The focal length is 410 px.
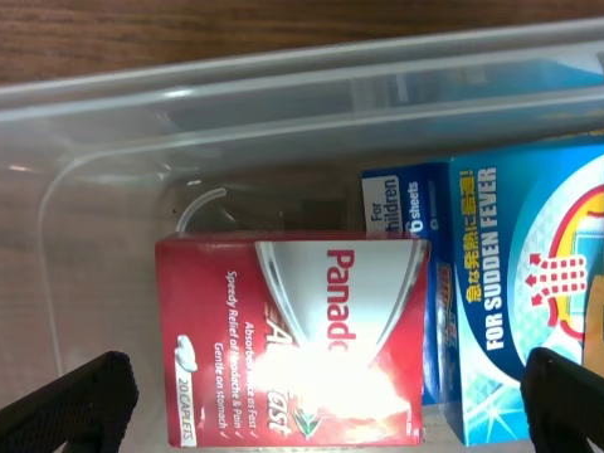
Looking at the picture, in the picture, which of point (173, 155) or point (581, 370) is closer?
point (581, 370)

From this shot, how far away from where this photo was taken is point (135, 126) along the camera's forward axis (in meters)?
0.160

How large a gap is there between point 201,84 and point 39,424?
125 mm

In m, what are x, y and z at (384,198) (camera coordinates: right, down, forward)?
(0.031, -0.011, 0.154)

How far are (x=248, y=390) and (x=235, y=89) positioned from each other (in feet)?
0.360

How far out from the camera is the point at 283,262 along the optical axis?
13.0 centimetres

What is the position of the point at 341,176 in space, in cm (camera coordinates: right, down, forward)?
(1.6, -2.0, 16.1)

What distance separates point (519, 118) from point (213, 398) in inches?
6.03

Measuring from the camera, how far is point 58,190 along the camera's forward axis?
0.162 metres

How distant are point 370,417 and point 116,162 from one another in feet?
0.434

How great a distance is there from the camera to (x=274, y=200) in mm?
162

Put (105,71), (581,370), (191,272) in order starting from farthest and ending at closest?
(105,71) > (191,272) > (581,370)

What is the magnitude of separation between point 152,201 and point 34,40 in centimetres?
7.5

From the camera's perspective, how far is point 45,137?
16.1cm

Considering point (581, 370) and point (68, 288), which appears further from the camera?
point (68, 288)

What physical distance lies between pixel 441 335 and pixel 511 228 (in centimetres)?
4.7

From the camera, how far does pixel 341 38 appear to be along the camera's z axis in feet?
0.516

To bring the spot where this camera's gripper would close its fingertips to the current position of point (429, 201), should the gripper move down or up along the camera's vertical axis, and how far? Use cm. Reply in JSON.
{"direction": "up", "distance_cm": 4.3}

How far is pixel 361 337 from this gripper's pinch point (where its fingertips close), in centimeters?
4.0

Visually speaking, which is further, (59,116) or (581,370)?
(59,116)

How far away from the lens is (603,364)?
13.0 centimetres

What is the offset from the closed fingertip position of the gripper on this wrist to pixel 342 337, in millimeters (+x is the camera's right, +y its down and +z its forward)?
(10, 2, 37)

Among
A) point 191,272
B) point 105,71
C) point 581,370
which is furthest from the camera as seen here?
point 105,71

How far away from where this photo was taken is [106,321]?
166 mm

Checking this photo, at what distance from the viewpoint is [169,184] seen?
0.531ft

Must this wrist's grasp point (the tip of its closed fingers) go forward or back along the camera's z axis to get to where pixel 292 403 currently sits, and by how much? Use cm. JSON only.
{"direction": "forward", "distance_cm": 3.9}

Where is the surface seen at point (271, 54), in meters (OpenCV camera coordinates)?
(-0.012, -0.066, 0.158)
